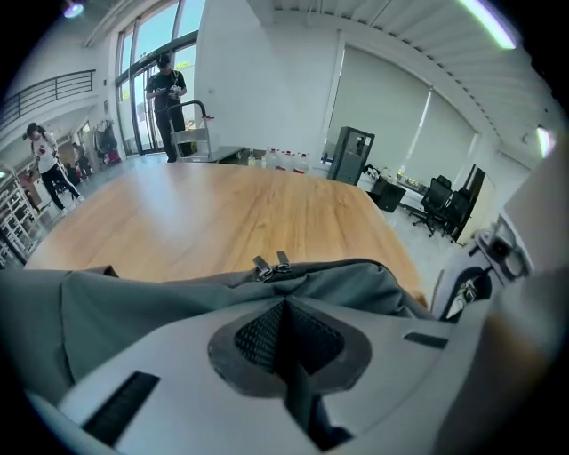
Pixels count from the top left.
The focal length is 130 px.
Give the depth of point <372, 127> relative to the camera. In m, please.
1.76 meters.

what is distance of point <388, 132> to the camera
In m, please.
1.74 meters.

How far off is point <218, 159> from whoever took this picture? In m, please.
1.43 meters.

